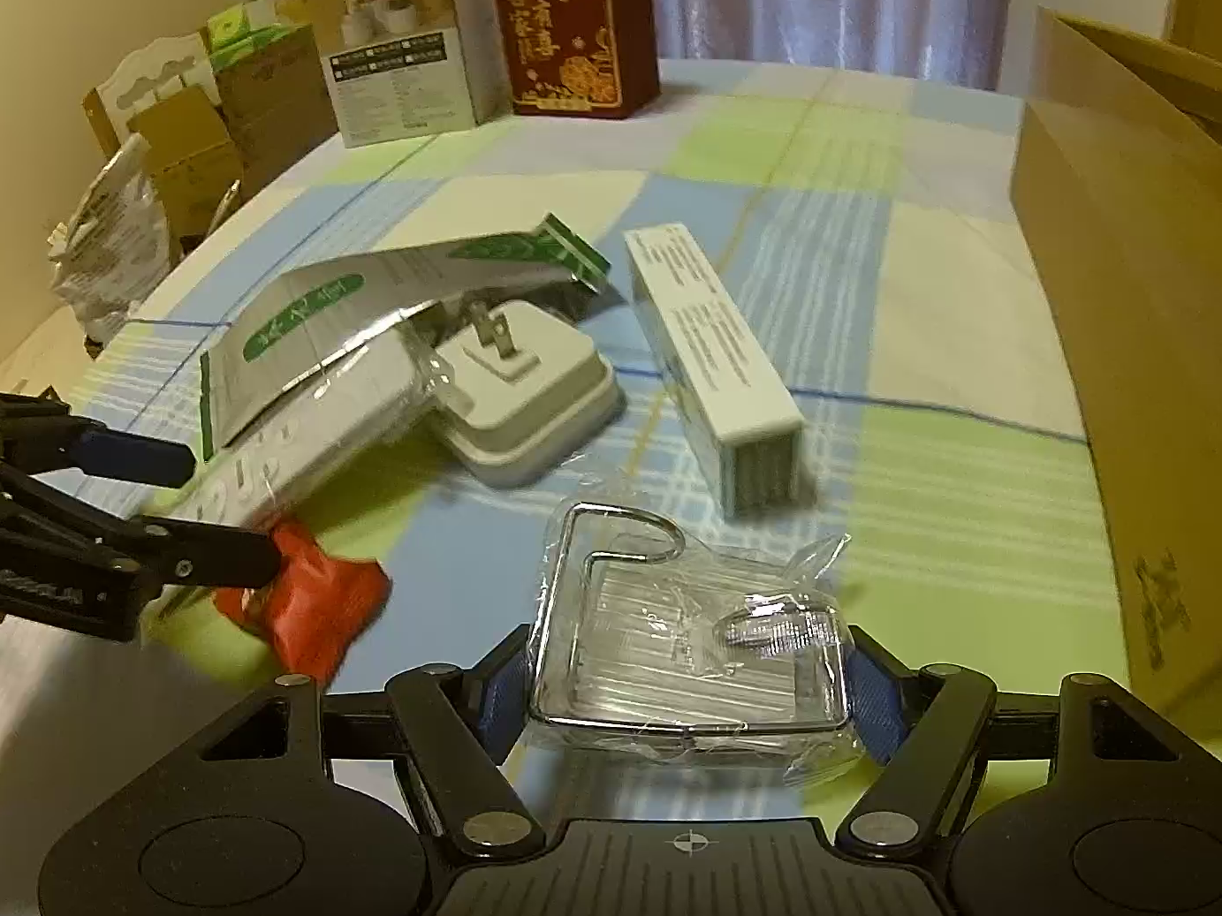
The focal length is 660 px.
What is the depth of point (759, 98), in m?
0.466
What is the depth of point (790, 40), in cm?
120.0
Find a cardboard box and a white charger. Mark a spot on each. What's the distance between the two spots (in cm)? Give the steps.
Cardboard box: pixel (404, 2), depth: about 37.0 cm
White charger: pixel (531, 389), depth: about 21.4 cm
Gap across the image: about 36.9 cm
Depth gap = 37.0 - 21.4 = 15.6 cm
Straight-line distance = sqrt(gap across the image^2 + depth gap^2) = sqrt(36.9^2 + 15.6^2) = 40.1 cm
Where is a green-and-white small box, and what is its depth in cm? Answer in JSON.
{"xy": [742, 420], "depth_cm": 18.5}
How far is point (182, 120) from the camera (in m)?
0.750
